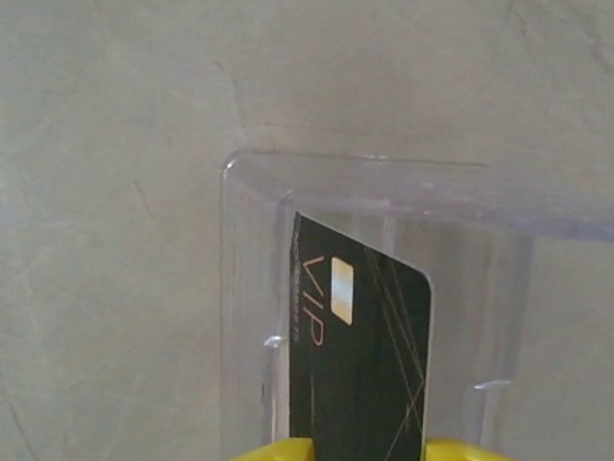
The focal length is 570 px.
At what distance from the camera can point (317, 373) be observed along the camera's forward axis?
0.099 meters

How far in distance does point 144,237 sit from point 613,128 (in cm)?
11.0

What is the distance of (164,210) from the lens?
0.443 ft

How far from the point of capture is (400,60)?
0.124 m

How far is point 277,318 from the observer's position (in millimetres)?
139

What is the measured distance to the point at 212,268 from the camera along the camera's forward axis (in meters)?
0.137

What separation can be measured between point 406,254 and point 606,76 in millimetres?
59

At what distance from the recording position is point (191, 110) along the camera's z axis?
0.425 ft

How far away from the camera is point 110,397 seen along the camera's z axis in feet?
0.482

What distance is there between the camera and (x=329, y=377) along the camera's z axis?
0.097m

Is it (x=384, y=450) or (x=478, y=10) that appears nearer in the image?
(x=384, y=450)

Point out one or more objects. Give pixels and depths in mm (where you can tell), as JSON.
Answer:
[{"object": "dark credit card", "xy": [356, 368], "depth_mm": 92}, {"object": "clear plastic tray", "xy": [510, 187]}]

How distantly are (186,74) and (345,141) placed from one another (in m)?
0.038

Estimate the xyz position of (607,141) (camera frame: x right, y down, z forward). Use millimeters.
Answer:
(68, -20, 124)

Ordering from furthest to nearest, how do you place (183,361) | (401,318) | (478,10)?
(183,361) → (478,10) → (401,318)

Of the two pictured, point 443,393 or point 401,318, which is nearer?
point 401,318

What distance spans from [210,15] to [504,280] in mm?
89

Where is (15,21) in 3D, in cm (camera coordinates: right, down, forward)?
(-6.2, -4.5, 12.8)
